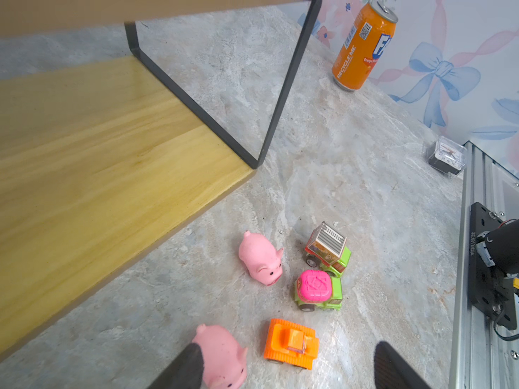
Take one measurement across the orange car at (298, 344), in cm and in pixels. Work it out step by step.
Physical size: about 4.2 cm
Opposite edges: (267, 338), (318, 349)
Apparent size = sqrt((318 - 267)^2 + (349 - 338)^2) = 52 px
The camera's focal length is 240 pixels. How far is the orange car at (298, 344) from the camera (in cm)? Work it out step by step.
Depth = focal length * physical size / apparent size = 240 * 4.2 / 52 = 19.4 cm
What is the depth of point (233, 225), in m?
0.24
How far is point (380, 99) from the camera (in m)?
0.49
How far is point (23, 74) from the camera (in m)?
0.23
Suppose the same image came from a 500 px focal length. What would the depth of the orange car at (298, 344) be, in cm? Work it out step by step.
Depth = focal length * physical size / apparent size = 500 * 4.2 / 52 = 40.4 cm
